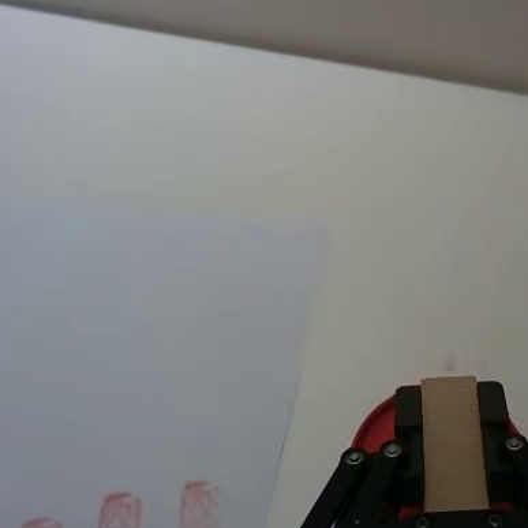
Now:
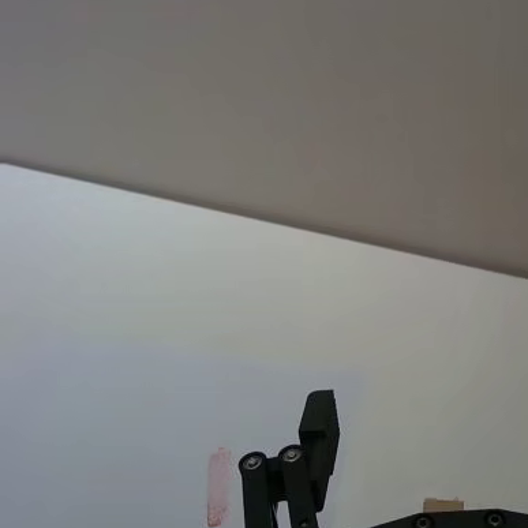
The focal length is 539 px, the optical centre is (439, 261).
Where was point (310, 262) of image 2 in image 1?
[276, 90]
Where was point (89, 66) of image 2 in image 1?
out of view
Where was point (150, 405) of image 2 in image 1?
[82, 266]
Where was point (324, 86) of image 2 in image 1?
out of view
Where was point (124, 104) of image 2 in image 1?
out of view
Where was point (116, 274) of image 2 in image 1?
[34, 114]
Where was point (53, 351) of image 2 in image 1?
out of view
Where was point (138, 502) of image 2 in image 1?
[72, 378]
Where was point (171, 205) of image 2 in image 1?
[100, 30]
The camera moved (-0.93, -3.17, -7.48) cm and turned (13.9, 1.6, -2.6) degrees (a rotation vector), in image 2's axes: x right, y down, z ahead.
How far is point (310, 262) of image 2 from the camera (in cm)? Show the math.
Match in image 1: (276, 90)
Lens distortion: small
Corrected for the turn = (276, 90) rotated by (-13.9, -1.6, 2.6) degrees = (272, 218)
Shift in y = 218 - 262 = -44 px
Pixels from centre = 218 - 261 = -43 px
Depth = (focal length · move down - pixels from centre · move ahead) / shift = (539 · (-3.17) - (-43) · (-7.48)) / (-44) = (-1708.63 - 321.64) / (-44) = -2030.27 / (-44) = 46.1 cm
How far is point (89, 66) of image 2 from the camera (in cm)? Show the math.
Match in image 1: out of view, so can't triangulate
Depth ≈ 46.8 cm
